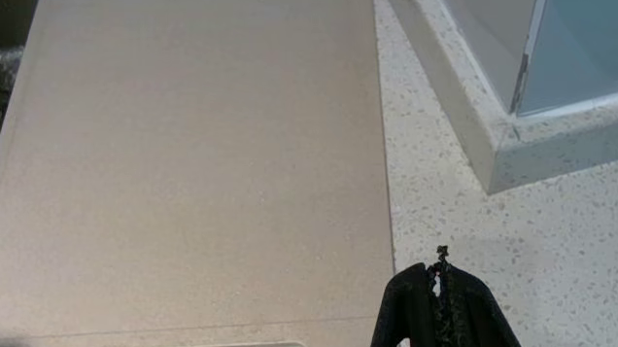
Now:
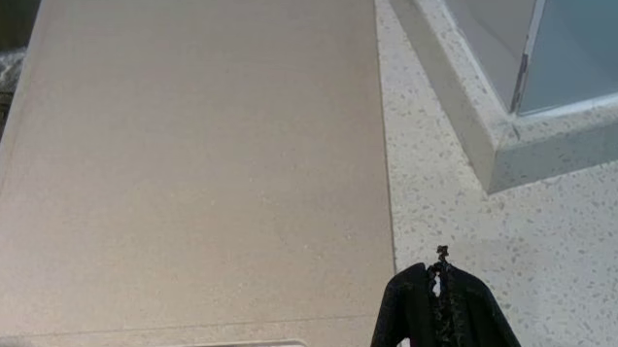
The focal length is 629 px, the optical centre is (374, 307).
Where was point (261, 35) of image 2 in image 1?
[260, 34]
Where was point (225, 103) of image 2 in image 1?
[224, 103]
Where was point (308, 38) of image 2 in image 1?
[307, 37]
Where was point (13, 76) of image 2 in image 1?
[10, 74]
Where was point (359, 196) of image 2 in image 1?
[358, 197]
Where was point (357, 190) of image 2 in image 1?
[356, 190]
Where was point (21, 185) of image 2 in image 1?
[18, 185]
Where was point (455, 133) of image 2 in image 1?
[454, 133]
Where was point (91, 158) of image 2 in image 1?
[89, 159]
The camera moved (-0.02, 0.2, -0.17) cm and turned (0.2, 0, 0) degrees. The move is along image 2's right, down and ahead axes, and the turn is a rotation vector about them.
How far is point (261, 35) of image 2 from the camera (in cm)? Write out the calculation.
Same point in image 1: (260, 34)
Lens distortion: small
With the camera's turn undone = (260, 34) rotated by (-0.2, 0, 0) degrees = (260, 37)
Shift in y = 37 - 35 = 2 px, too small to triangulate
Depth ≈ 45.2 cm
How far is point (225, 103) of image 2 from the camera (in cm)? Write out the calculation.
Same point in image 1: (224, 103)
Lens distortion: small
With the camera's turn undone = (224, 103) rotated by (-0.2, 0, 0) degrees = (224, 105)
Shift in y = 105 - 103 = 2 px, too small to triangulate
Depth ≈ 42.3 cm
